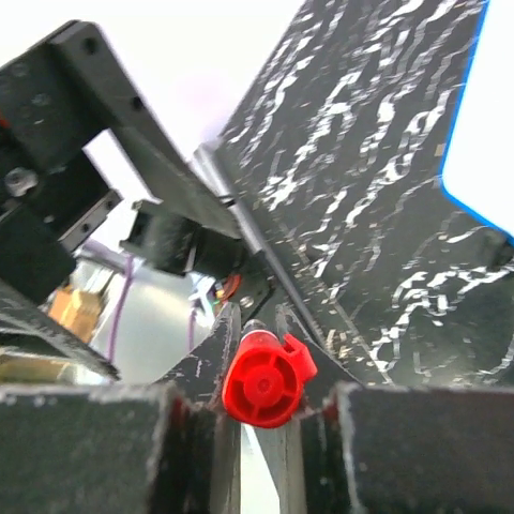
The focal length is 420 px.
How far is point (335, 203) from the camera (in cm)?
46.4
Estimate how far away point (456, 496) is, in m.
0.03
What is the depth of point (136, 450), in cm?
3.5
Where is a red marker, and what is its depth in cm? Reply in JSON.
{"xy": [268, 375], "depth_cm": 7.8}
